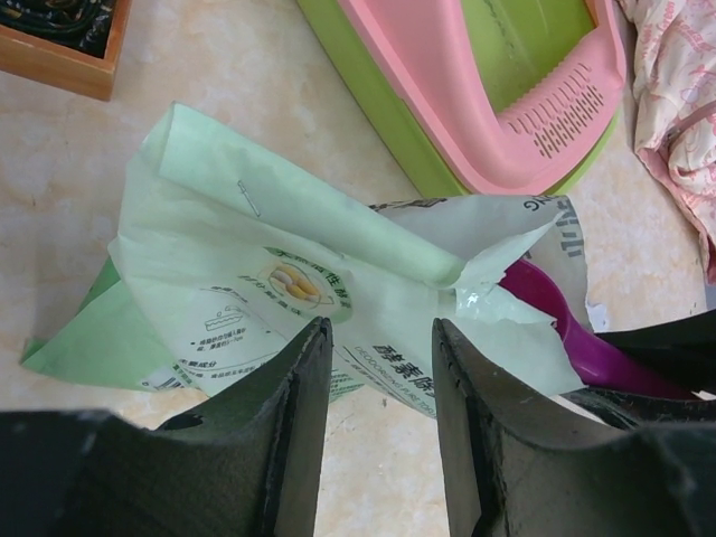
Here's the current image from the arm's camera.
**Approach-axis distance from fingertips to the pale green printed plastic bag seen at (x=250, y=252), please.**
~1.5 in

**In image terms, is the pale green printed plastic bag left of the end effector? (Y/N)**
Y

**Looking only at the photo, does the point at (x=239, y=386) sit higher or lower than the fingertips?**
lower

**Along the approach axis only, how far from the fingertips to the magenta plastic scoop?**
~1.4 in

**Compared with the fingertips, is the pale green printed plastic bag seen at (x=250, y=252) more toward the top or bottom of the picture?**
top

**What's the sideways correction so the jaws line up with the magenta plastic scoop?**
4.4 in to the right

